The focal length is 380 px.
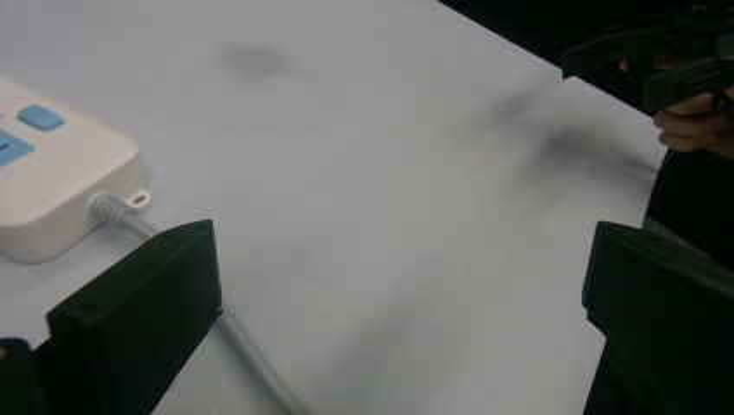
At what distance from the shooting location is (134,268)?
66mm

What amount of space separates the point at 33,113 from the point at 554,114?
451 mm

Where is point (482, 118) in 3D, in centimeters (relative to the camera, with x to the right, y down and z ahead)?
(11.4, -8.9, 37.4)

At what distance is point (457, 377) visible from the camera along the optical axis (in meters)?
0.185

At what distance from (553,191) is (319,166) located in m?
0.202

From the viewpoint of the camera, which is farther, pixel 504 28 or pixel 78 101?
pixel 504 28

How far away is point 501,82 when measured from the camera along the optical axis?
44.2cm

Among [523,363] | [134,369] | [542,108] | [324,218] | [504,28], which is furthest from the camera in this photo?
[504,28]

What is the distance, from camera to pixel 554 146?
14.79 inches

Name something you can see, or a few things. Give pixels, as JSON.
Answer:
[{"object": "cord", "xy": [251, 355]}]

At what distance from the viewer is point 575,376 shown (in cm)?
20.4

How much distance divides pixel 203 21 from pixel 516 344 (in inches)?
14.88

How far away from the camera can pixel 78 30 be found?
29.5 centimetres

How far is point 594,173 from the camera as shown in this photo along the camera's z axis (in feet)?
1.184

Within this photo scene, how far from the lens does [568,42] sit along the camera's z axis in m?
0.591

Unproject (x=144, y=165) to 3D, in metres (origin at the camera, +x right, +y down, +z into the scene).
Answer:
(-0.133, -0.026, 0.223)

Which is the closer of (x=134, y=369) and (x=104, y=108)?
(x=134, y=369)

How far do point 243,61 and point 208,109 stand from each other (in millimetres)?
80
